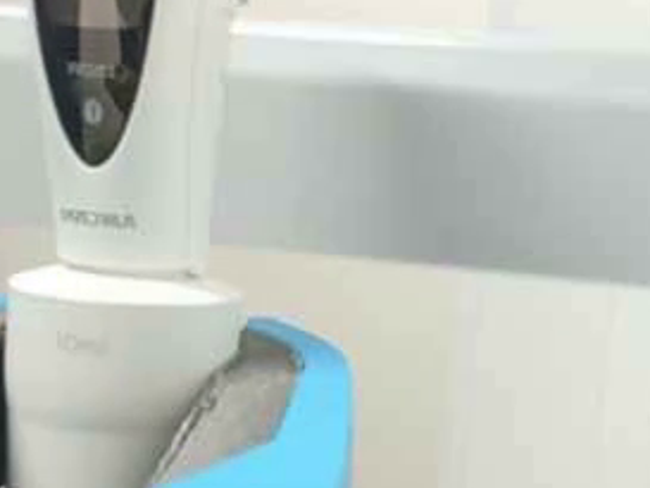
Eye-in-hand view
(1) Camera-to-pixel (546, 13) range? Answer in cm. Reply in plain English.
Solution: 40.7 cm, roughly.
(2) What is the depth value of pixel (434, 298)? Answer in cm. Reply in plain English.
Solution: Maybe 107.5 cm.
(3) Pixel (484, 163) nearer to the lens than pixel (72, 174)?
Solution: No.
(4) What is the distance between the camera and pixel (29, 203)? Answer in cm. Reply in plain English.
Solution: I'd say 25.4 cm.
